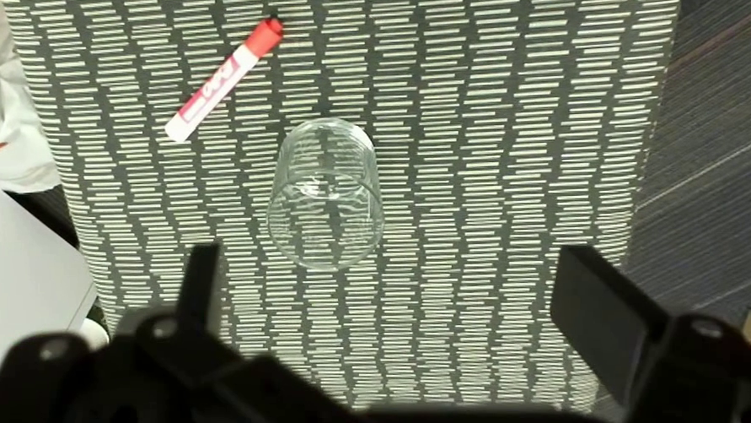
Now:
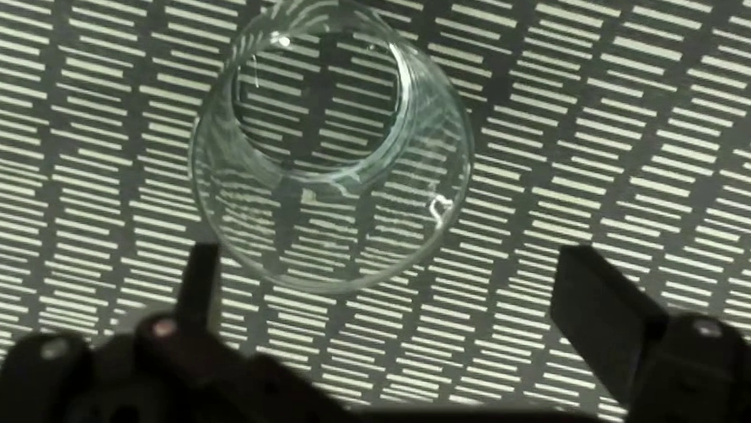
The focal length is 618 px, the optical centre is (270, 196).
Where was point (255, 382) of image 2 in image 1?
on the gripper
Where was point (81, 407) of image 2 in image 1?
on the gripper
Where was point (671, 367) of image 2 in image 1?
on the gripper
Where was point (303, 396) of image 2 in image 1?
on the gripper
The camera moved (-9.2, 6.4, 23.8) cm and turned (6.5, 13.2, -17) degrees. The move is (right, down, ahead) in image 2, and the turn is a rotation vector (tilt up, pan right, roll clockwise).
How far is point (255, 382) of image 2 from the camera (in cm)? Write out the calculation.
Same point in image 1: it moves with the camera, so can't triangulate
Depth ~ 9.2 cm
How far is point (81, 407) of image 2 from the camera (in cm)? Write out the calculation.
Same point in image 1: it moves with the camera, so can't triangulate
Depth ~ 10.5 cm
